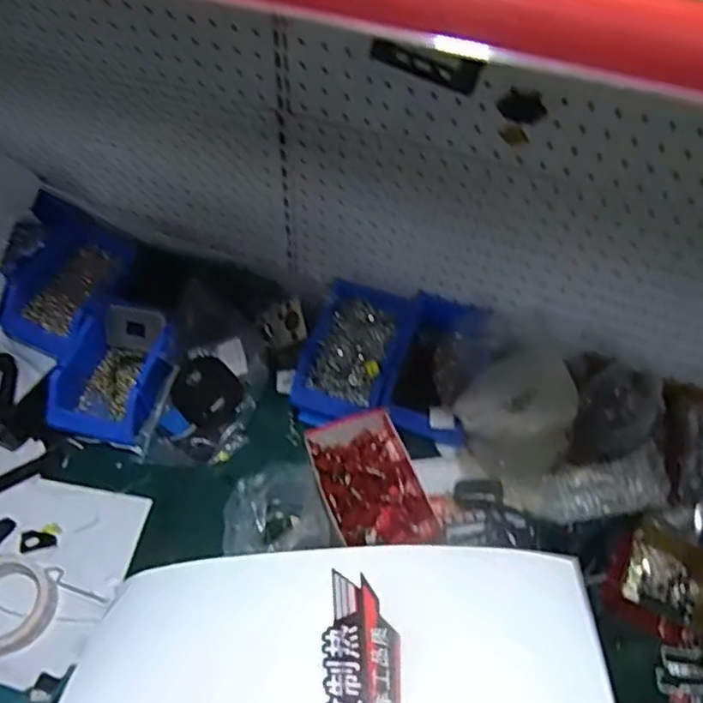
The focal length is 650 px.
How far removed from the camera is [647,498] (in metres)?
0.74

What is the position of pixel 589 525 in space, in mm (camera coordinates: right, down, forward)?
(278, 204, 762)

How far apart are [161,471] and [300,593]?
1.089 feet

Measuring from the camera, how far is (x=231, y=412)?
0.85 metres

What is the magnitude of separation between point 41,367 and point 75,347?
10.5cm

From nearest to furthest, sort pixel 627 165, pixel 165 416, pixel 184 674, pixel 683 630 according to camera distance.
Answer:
pixel 184 674 → pixel 627 165 → pixel 683 630 → pixel 165 416

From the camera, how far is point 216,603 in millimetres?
530

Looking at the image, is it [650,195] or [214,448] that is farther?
[214,448]

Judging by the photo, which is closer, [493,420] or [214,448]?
[493,420]

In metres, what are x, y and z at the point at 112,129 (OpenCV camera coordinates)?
(-0.325, -0.302, 0.890)

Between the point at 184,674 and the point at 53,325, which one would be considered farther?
the point at 53,325

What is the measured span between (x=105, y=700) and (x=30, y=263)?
24.63 inches

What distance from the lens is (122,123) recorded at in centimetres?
87.3

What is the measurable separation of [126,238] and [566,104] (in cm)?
65.6

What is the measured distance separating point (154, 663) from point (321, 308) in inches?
19.50

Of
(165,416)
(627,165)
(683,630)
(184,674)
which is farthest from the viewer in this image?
(165,416)

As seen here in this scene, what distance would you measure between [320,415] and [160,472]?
0.21 m

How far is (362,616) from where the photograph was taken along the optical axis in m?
0.48

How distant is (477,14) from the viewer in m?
0.34

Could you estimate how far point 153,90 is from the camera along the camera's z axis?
80.4 centimetres

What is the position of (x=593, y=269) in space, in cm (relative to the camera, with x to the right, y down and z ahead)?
(28.5, -9.6, 76.8)

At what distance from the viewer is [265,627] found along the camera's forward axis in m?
0.54

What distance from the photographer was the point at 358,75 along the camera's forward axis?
68.0 centimetres
